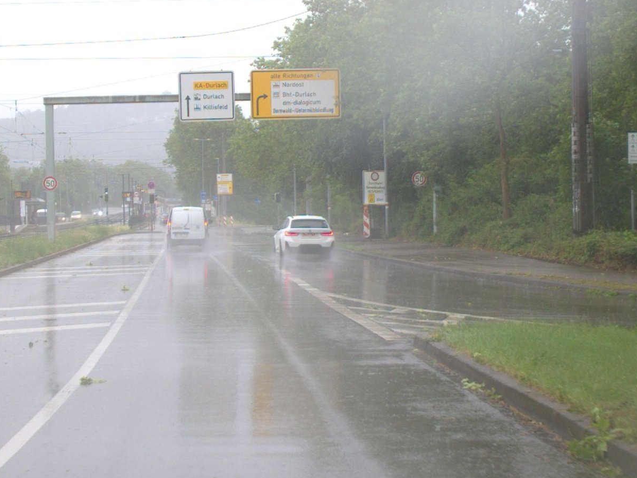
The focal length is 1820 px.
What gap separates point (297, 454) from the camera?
243 ft

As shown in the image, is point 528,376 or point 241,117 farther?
point 241,117

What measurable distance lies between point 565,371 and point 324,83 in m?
59.1

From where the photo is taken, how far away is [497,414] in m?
13.8

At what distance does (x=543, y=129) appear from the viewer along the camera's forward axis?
7690 cm

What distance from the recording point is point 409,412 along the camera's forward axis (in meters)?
73.8

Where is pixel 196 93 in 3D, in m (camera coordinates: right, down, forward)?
(-4.94, -5.86, 73.76)

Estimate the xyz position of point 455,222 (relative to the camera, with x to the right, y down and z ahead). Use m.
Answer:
(5.54, -0.66, 74.21)

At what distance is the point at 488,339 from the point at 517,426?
17.3 feet

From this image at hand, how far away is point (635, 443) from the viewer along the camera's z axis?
11.2 metres

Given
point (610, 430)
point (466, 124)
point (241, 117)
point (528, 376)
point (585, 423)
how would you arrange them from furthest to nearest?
point (241, 117) > point (466, 124) > point (528, 376) > point (585, 423) > point (610, 430)

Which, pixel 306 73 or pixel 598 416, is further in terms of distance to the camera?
pixel 306 73

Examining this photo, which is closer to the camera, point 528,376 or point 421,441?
point 528,376

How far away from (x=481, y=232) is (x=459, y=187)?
28.8ft

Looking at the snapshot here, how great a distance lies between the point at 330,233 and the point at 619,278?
70.5 feet

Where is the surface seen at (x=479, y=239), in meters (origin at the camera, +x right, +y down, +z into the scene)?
(5.82, 0.01, 66.18)

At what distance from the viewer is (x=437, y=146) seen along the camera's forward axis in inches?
2942

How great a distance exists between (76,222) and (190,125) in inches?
240

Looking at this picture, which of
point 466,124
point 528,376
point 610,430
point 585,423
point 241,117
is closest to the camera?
point 610,430

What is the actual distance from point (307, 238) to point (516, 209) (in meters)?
8.87

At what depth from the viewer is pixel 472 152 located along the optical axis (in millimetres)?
71776

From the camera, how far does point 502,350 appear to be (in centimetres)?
1706

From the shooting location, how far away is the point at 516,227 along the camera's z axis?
59744 mm
